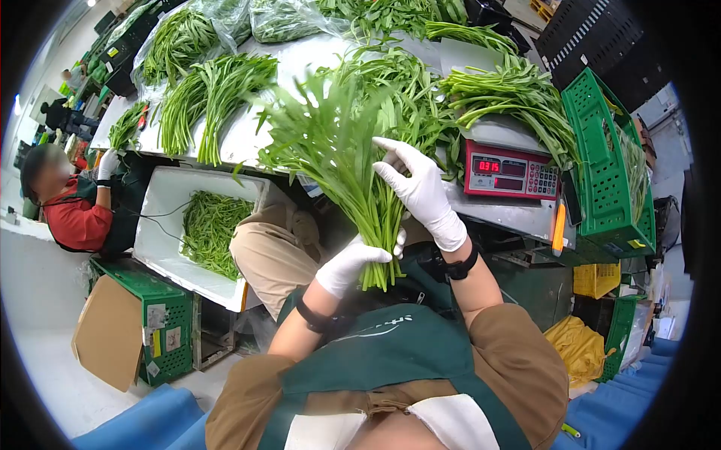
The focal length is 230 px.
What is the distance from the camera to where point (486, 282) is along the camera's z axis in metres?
0.328

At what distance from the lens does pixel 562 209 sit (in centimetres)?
42.6

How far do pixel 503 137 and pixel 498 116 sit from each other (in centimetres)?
4.9

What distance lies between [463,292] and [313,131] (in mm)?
341

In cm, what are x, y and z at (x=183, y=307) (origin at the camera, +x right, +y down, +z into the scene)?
(-68.0, 35.5, 72.4)

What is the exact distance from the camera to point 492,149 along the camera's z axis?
15.40 inches

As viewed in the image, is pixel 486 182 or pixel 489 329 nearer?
pixel 489 329

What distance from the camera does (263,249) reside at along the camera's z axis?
0.514 m

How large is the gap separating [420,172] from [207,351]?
49.69 inches

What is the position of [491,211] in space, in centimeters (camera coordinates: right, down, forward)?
(32.9, -2.4, 45.6)

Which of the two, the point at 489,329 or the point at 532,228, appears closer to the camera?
the point at 489,329

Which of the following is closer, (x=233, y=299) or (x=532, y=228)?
(x=532, y=228)

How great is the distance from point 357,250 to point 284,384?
0.226 m

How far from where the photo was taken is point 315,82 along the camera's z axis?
267mm

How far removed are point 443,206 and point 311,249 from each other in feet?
2.109

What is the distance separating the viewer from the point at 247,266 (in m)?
0.512

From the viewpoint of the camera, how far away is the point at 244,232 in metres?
0.517

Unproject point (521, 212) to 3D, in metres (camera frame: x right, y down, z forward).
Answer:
(0.430, -0.023, 0.453)

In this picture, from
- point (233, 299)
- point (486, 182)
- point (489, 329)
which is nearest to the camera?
point (489, 329)

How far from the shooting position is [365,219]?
0.348 metres

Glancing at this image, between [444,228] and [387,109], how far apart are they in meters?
0.259

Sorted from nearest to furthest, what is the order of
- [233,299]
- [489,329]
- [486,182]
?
1. [489,329]
2. [486,182]
3. [233,299]

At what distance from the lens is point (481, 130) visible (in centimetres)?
37.6
